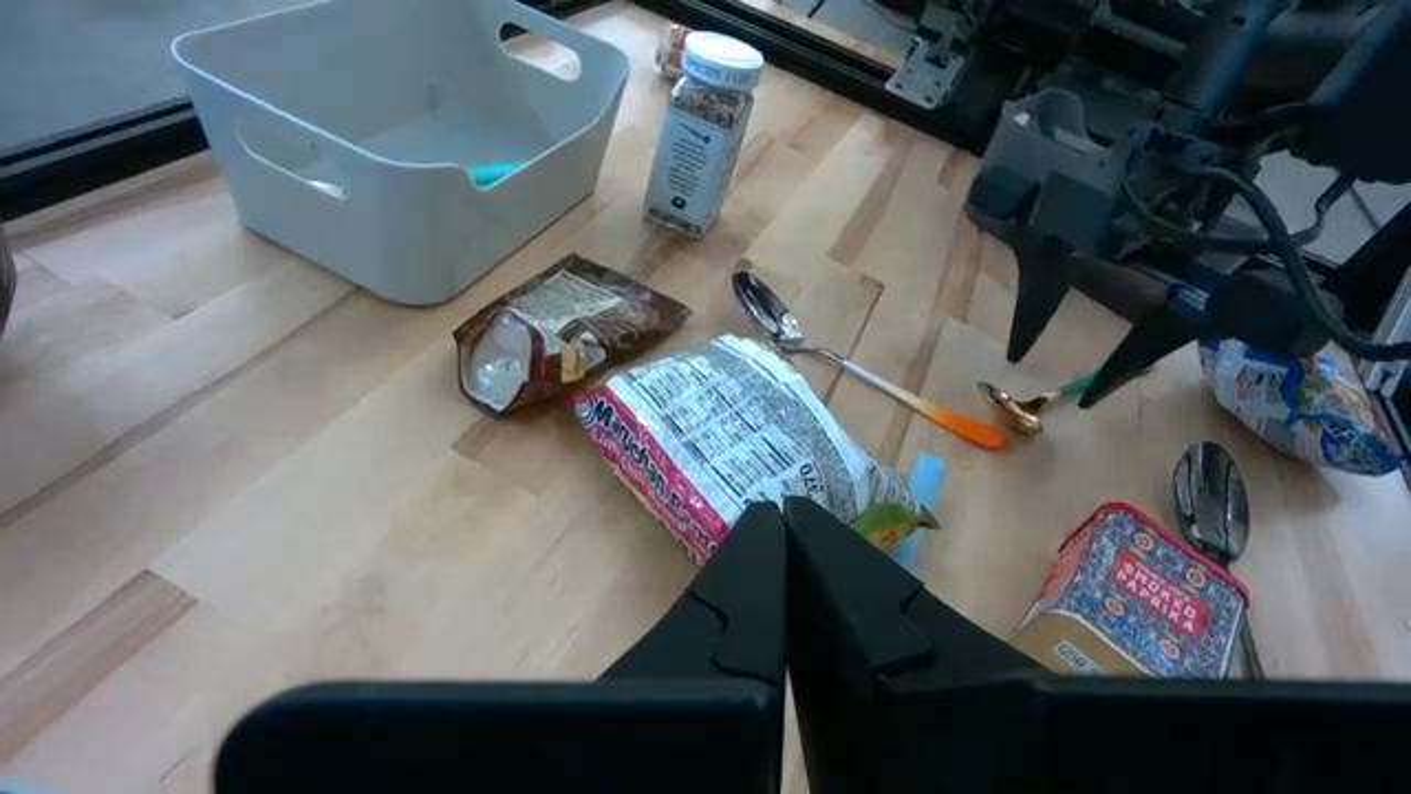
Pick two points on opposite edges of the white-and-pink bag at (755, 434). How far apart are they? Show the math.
Actual span: about 7.7 cm
Opposite edges: (662, 521), (807, 386)
Span in pixels = sqrt((807 - 662)^2 + (521 - 386)^2) = 198 px
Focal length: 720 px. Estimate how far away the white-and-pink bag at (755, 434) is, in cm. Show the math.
Distance = focal length * actual span / span in pixels = 720 * 7.7 / 198 = 28.0 cm
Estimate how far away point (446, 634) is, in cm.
24.2
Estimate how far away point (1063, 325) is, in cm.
48.8
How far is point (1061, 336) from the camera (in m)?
0.479
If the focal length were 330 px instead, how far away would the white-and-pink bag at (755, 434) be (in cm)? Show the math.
Distance = focal length * actual span / span in pixels = 330 * 7.7 / 198 = 12.8 cm
